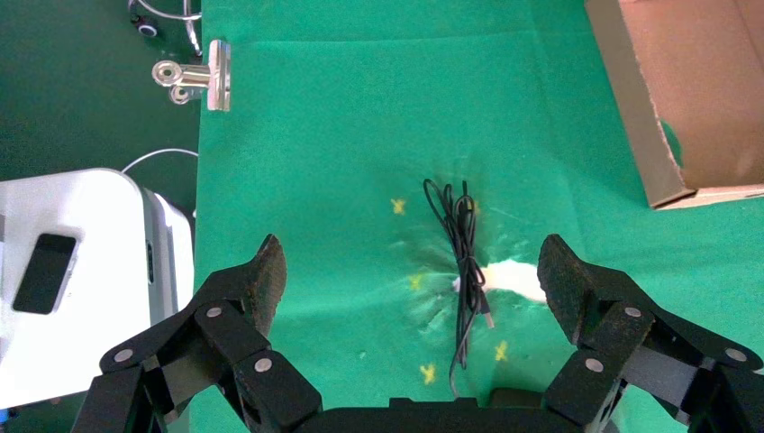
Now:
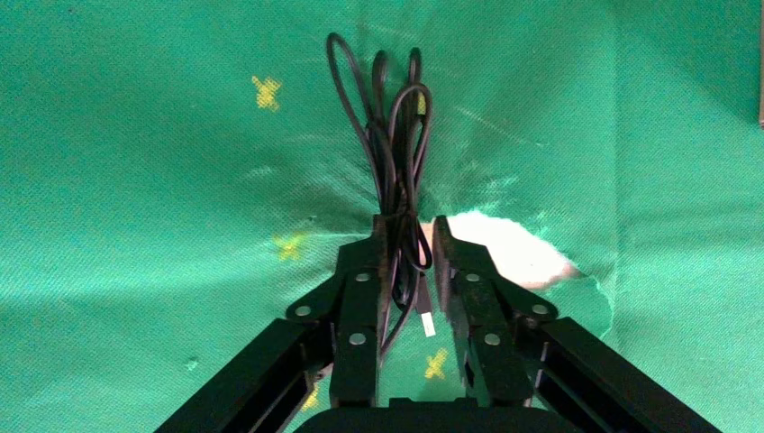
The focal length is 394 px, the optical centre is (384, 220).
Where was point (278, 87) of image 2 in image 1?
[404, 203]
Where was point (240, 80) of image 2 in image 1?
[385, 201]
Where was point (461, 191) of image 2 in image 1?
[500, 249]
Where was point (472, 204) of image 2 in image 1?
[507, 256]
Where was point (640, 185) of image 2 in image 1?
[595, 242]
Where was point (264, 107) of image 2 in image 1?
[397, 213]
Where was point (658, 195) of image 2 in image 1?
[607, 246]
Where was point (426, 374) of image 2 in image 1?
[496, 358]
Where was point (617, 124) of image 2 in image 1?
[576, 211]
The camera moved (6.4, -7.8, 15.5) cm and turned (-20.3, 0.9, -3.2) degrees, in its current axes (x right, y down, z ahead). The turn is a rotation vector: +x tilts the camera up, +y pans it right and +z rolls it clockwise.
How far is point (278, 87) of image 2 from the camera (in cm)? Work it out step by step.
Match in image 1: (404, 203)
Lens distortion: small
Corrected for the turn = (404, 203) rotated by (20.3, -0.9, 3.2) degrees = (404, 56)
Parallax in x = 404 - 278 = 126 px
Pixels from centre = 404 - 384 = 20 px
Depth = (focal length * move right - pixels from centre * move ahead) / parallax = (394 * 6.4 - 20 * 15.5) / 126 = (2521.6 - 310) / 126 = 2211.6 / 126 = 17.6 cm
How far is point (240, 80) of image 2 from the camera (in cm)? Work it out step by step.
Match in image 1: (385, 201)
Lens distortion: small
Corrected for the turn = (385, 201) rotated by (20.3, -0.9, 3.2) degrees = (384, 52)
Parallax in x = 384 - 240 = 144 px
Pixels from centre = 384 - 384 = 0 px
Depth = (focal length * move right - pixels from centre * move ahead) / parallax = (394 * 6.4 - 0 * 15.5) / 144 = (2521.6 - 0) / 144 = 2521.6 / 144 = 17.5 cm
